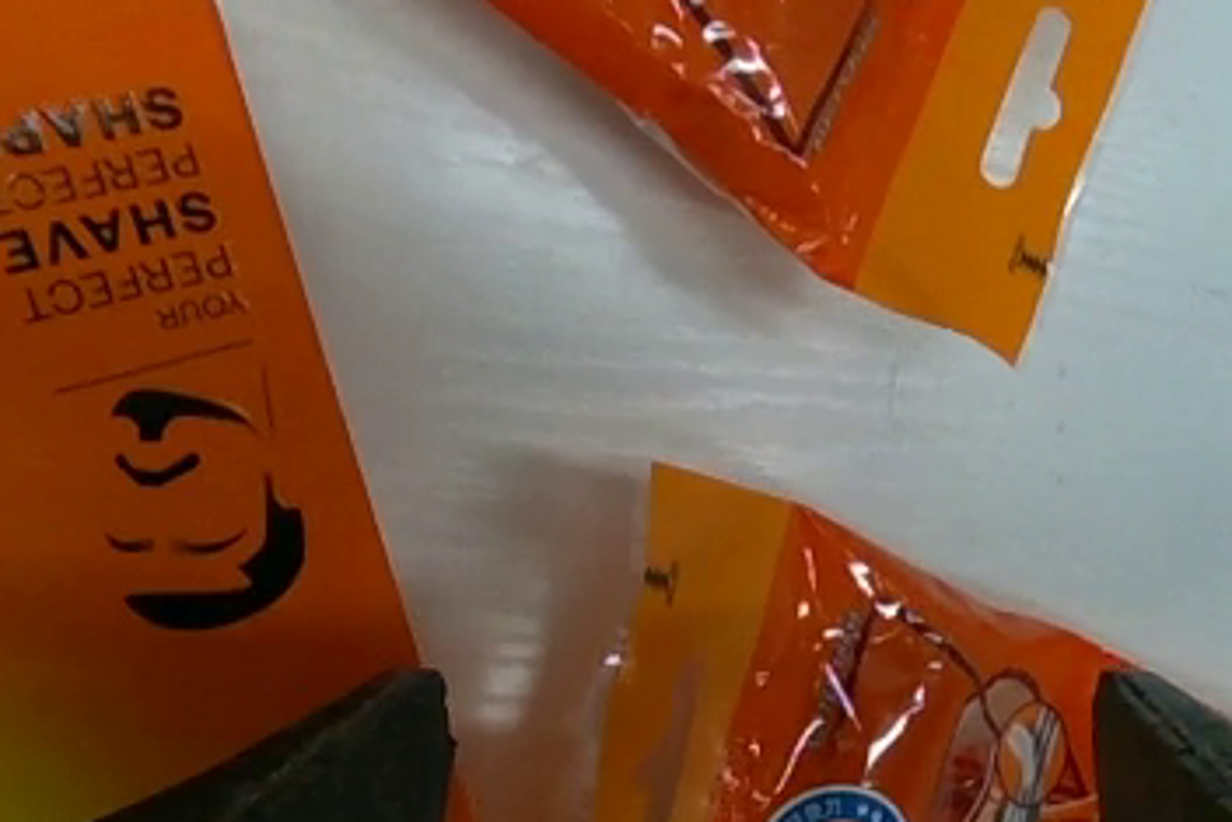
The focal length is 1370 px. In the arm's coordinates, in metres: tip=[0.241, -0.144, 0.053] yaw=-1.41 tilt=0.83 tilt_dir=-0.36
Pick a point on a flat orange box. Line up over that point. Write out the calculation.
Flat orange box: pixel (12, 386)
Spot straight below the gripper: (686, 644)
Gap right in the picture ~ -0.069 m
Gap up in the picture ~ 0.035 m
Picture right, in the arm's axes = (cos(yaw), sin(yaw)) = (cos(-1.41), sin(-1.41)) = (0.160, -0.987)
Picture up, in the arm's axes = (-sin(yaw), cos(yaw)) = (0.987, 0.160)
Move = gap right * picture right + gap up * picture up = -0.069 * (0.160, -0.987) + 0.035 * (0.987, 0.160) = (0.024, 0.074) m
New position = tip + move = (0.241, -0.144) + (0.024, 0.074) = (0.265, -0.070) m
Length of the move = sqrt(0.024**2 + 0.074**2) = 0.078 m
Lined up before the move (within 0.02 m)? 0.078 >= 0.02, so no
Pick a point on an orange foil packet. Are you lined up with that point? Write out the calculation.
Orange foil packet: pixel (918, 820)
Spot straight below the gripper: (686, 644)
Gap right in the picture ~ 0.037 m
Gap up in the picture ~ -0.032 m
Picture right, in the arm's axes = (cos(yaw), sin(yaw)) = (cos(-1.41), sin(-1.41)) = (0.160, -0.987)
Picture up, in the arm's axes = (-sin(yaw), cos(yaw)) = (0.987, 0.160)
Move = gap right * picture right + gap up * picture up = 0.037 * (0.160, -0.987) + (-0.032) * (0.987, 0.160) = (-0.026, -0.042) m
New position = tip + move = (0.241, -0.144) + (-0.026, -0.042) = (0.215, -0.186) m
Length of the move = sqrt((-0.026)**2 + (-0.042)**2) = 0.049 m
Lined up (within 0.02 m)? 0.049 >= 0.02, so no
